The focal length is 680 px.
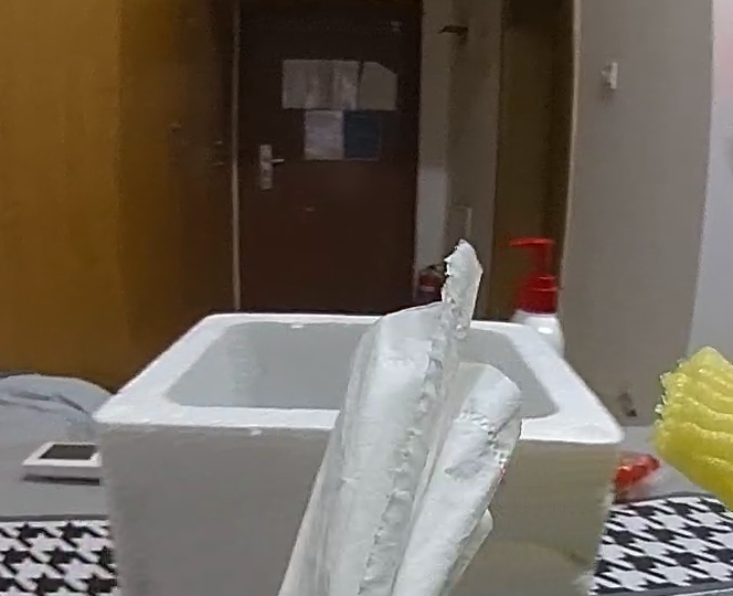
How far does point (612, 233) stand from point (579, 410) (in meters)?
1.782

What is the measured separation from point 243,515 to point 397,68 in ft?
12.857

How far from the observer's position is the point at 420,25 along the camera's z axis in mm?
3811

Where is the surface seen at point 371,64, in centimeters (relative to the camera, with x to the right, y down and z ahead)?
(3.3, -138.4, 383.4)

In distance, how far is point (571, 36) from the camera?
2135mm

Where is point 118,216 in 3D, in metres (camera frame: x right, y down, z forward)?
(-0.524, -0.194, 1.398)

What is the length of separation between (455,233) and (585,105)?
1726 mm

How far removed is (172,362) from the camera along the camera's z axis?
280mm

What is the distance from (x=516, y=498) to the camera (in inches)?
8.21

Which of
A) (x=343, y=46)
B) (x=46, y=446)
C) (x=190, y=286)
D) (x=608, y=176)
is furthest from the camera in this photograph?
(x=343, y=46)

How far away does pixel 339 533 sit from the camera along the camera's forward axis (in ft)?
0.364

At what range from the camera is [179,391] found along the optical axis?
0.836ft

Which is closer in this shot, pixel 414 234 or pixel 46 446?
pixel 46 446

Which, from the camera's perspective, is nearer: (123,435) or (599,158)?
(123,435)

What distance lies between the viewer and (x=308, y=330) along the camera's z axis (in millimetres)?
364

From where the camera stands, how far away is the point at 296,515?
210 millimetres

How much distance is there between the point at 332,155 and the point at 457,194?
2.521ft

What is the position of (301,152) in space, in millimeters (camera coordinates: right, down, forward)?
(-364, -855, 3893)

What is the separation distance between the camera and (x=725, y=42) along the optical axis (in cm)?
133.2

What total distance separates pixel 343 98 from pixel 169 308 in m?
2.301

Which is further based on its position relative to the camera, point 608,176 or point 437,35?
point 437,35

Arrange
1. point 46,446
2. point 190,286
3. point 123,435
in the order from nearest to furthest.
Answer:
point 123,435 → point 46,446 → point 190,286

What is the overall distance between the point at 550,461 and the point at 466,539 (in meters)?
0.102
